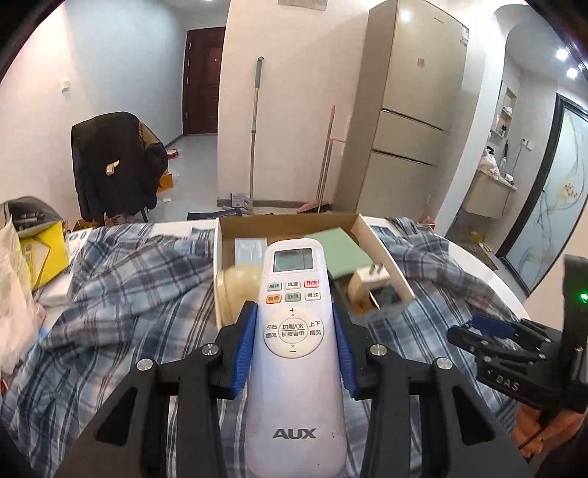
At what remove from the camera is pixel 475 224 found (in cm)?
211.1

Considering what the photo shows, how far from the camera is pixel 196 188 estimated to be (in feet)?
6.49

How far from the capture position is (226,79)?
1146 mm

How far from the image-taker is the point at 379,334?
0.26 metres

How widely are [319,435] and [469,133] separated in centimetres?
180.5

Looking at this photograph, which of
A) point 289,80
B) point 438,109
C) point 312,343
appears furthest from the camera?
point 289,80

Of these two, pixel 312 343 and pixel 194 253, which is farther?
pixel 194 253

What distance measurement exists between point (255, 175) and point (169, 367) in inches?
66.68

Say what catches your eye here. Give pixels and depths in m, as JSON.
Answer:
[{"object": "plaid cloth", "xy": [121, 294], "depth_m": 0.214}, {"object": "cardboard box", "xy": [382, 250], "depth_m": 0.325}, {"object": "white remote control", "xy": [294, 353], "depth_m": 0.094}, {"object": "white plug adapter", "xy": [368, 283], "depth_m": 0.263}, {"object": "green board", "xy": [337, 253], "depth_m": 0.320}]

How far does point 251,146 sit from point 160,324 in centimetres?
149.0

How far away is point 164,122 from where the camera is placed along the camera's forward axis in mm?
2657

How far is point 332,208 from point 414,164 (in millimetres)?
811

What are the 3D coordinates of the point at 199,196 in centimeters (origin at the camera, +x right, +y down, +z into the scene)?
(-84.8, -46.0, 186.4)

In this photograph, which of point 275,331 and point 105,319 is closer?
point 275,331

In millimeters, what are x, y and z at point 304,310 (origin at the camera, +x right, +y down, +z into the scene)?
(6, 32, 112)

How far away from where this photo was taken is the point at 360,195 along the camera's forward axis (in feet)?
4.30

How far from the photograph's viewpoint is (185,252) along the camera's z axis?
295mm

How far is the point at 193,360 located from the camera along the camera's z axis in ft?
0.23
